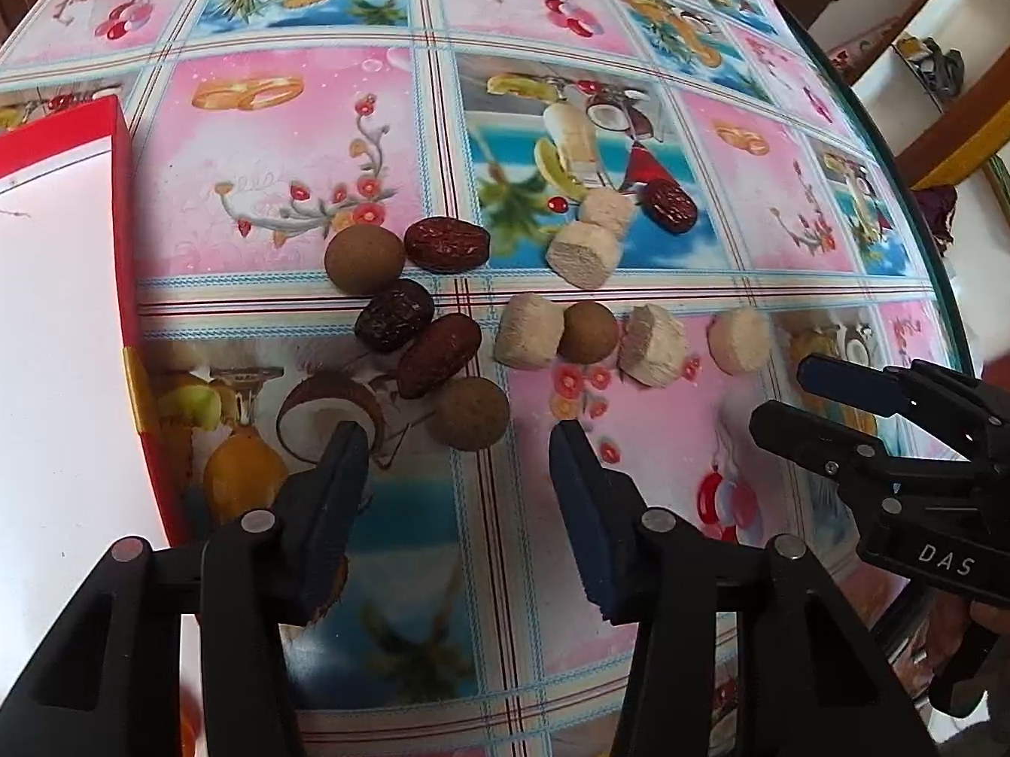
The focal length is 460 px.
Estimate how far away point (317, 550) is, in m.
0.071
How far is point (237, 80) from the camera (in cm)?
18.3
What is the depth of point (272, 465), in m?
0.129
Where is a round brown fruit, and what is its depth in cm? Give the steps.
Pixel: (365, 257)
Opposite edges: (328, 277), (401, 240)
Apparent size = sqrt((401 - 328)**2 + (277 - 240)**2) = 82 px
Real size ~ 2.6 cm
Distance from the camera = focal length * real size / apparent size = 460 * 2.6 / 82 = 14.6 cm
